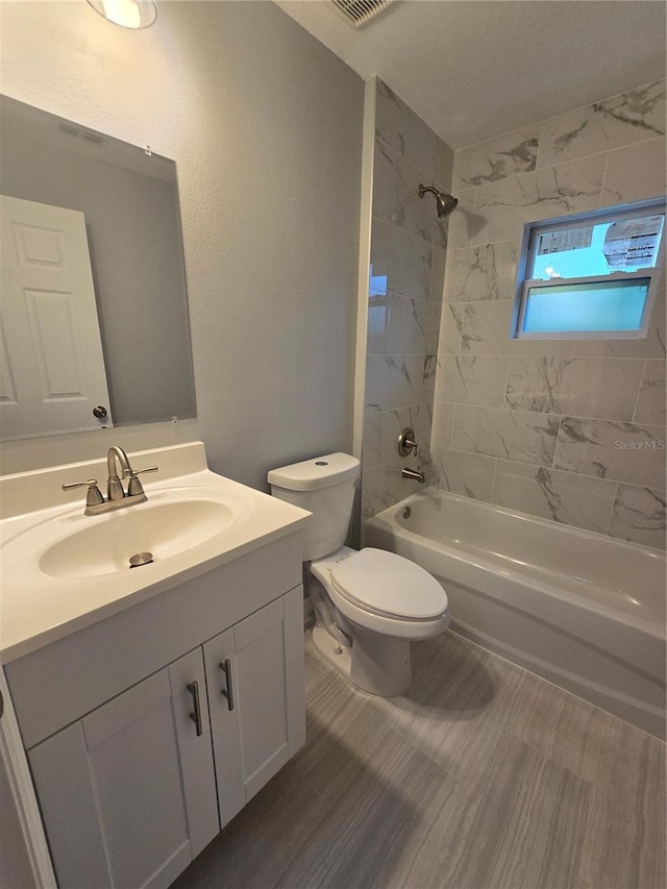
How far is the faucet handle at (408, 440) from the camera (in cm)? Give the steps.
Edge pixels: (407, 427), (407, 457)
Real span ≈ 16.6 cm
Span in the image = 457 - 427 = 30 px
Focal length ≈ 360 px
Depth = focal length * real span / span in the image = 360 * 16.6 / 30 = 199.2 cm
